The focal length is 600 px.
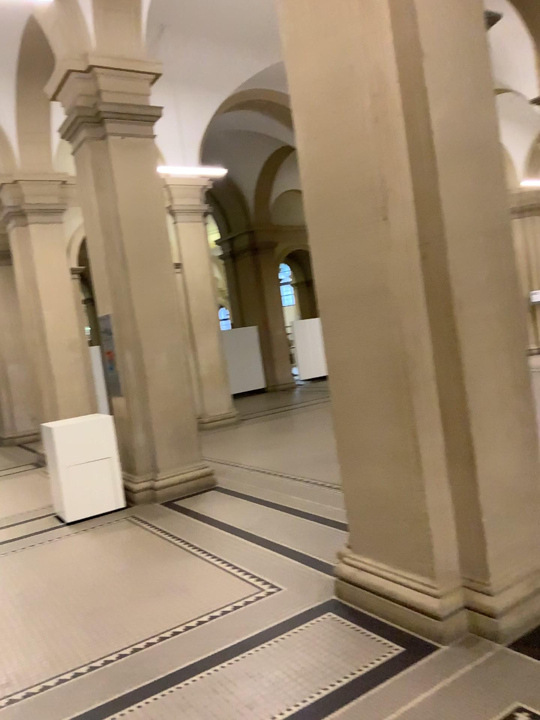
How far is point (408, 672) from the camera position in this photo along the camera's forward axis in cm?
269

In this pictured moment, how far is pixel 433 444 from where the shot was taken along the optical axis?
9.84 ft

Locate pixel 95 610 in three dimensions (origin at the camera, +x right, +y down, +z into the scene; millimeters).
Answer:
(-1114, 1603, 3803)

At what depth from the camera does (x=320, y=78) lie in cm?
318

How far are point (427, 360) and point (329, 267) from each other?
766 millimetres

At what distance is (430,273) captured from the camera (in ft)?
9.73

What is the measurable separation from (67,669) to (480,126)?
11.5 ft

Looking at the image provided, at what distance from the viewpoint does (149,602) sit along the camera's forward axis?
12.5 ft

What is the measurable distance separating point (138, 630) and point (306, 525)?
1729mm

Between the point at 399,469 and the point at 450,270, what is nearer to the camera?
the point at 450,270

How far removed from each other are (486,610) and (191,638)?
1.56m

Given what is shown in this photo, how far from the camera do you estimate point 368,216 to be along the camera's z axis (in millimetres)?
3055

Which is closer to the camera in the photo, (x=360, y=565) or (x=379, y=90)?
(x=379, y=90)

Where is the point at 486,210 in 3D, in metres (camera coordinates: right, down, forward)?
(1.10, -0.75, 3.06)

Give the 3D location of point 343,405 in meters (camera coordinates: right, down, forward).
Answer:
(0.41, 0.27, 3.42)

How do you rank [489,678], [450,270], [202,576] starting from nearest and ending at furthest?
[489,678], [450,270], [202,576]

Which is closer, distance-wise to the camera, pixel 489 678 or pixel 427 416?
pixel 489 678

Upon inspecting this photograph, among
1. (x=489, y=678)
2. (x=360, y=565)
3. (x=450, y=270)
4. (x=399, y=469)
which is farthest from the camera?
(x=360, y=565)

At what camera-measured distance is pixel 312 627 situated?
3.19 metres

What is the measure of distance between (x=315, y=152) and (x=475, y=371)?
1453 millimetres

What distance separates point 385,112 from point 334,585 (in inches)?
106

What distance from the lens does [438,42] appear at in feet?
9.54

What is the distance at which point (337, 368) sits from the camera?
3416 millimetres
